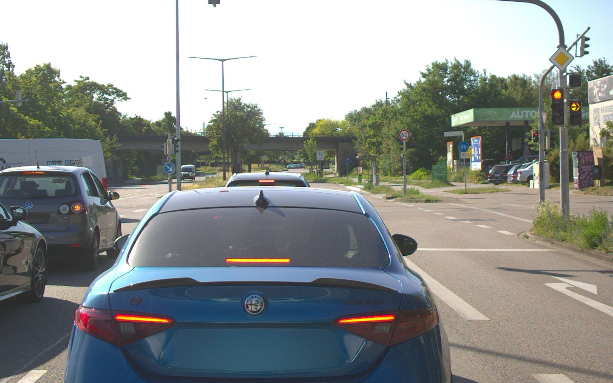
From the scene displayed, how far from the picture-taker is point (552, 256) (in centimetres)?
1998

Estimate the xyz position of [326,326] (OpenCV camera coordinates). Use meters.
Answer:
(0.09, 0.58, 4.57)

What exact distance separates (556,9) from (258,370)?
2142 centimetres

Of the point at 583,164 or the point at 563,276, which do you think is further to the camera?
the point at 583,164

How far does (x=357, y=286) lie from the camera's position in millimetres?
4836

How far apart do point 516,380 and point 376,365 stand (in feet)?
12.4

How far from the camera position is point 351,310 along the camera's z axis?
4597mm

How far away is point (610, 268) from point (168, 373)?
47.3 ft

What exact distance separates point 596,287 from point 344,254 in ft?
34.4

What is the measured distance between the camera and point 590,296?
13.7 meters

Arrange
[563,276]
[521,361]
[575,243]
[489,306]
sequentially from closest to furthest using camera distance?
[521,361], [489,306], [563,276], [575,243]

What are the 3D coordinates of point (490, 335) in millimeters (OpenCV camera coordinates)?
(1735, 1371, 10221)

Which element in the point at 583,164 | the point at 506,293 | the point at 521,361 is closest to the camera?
the point at 521,361

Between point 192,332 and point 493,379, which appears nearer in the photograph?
point 192,332

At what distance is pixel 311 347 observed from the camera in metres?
4.64

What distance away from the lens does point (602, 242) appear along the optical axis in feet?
64.6

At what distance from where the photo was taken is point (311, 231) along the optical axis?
208 inches

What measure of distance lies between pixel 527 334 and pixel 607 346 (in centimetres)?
84

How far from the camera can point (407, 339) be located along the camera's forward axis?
15.3 ft

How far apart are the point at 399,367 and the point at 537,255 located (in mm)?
15694

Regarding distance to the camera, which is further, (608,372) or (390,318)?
(608,372)

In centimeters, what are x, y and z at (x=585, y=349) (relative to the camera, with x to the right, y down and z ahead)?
(246, 141, 960)

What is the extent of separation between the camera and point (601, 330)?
10.9 meters
